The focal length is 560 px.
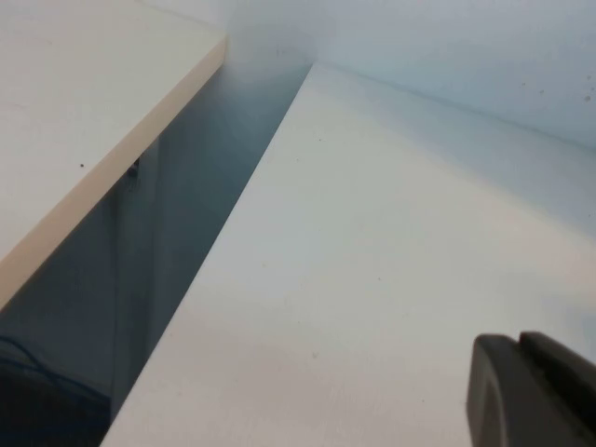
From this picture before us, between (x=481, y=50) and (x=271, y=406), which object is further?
(x=481, y=50)

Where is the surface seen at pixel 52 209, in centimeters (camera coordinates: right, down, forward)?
(-14.4, -1.2, 33.7)

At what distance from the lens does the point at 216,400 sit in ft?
0.854

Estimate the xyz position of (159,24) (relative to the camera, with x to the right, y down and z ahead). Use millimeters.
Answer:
(-134, -205, 563)

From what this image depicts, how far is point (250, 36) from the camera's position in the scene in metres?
0.574

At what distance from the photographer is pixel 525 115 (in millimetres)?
576

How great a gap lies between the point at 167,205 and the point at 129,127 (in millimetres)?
315

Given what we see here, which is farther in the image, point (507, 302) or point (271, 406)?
point (507, 302)

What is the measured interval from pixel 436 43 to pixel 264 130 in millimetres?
205

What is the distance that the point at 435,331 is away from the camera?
33.0cm

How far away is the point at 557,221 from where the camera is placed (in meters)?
0.456

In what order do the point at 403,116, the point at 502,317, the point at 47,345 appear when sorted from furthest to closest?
the point at 47,345
the point at 403,116
the point at 502,317

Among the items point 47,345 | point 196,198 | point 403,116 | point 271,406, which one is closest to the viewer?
point 271,406

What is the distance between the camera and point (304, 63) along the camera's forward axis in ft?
1.907

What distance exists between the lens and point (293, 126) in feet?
1.560

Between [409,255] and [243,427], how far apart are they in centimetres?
17.5

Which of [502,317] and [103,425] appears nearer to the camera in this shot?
[502,317]

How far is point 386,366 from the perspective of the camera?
0.300m

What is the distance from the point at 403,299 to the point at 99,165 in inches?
8.62

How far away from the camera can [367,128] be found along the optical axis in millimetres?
503

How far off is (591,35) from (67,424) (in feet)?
3.396

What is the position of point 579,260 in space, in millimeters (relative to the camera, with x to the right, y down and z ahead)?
(211, 22, 420)

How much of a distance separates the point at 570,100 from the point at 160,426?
1.649ft
